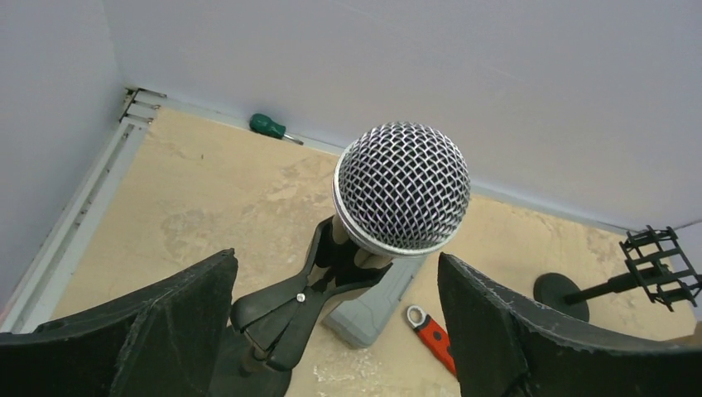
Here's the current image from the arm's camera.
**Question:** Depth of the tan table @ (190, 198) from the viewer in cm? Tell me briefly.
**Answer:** Looks like 49.9 cm.

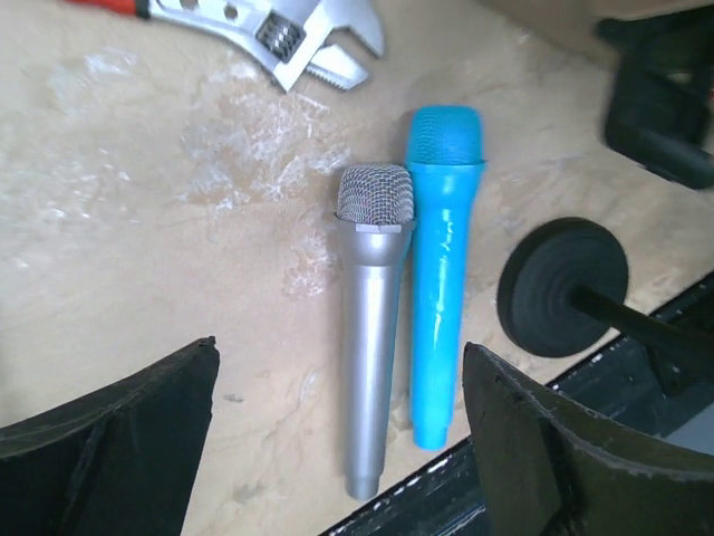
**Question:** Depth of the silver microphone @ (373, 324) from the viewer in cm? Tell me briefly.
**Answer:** Looks like 29.4 cm.

